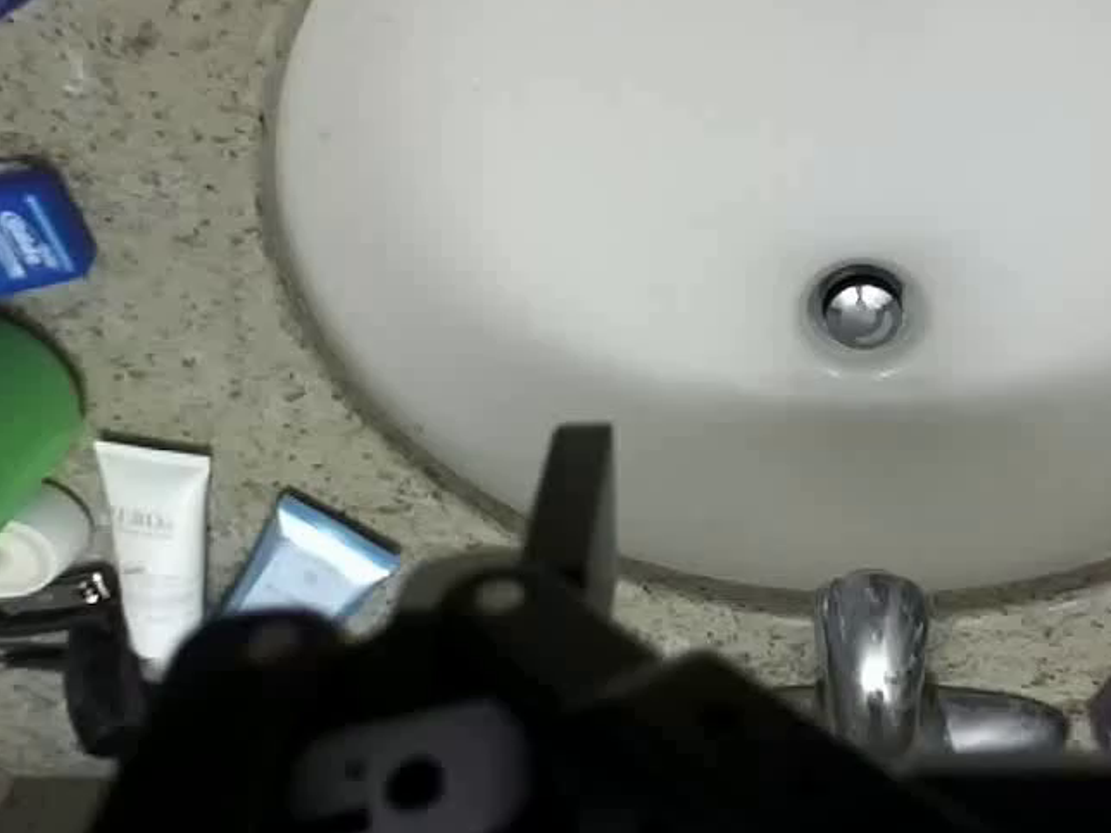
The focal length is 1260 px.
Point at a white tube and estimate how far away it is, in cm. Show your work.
Position in the image: (156, 478)
Endpoints: (116, 558), (204, 542)
Size in pixels = sqrt((204 - 116)**2 + (558 - 542)**2) = 89 px
Physical size ~ 3.8 cm
Distance from the camera = focal length * physical size / size in pixels = 1260 * 3.8 / 89 = 53.8 cm
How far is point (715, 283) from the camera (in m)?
0.490
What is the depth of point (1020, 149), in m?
0.435
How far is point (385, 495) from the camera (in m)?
0.531
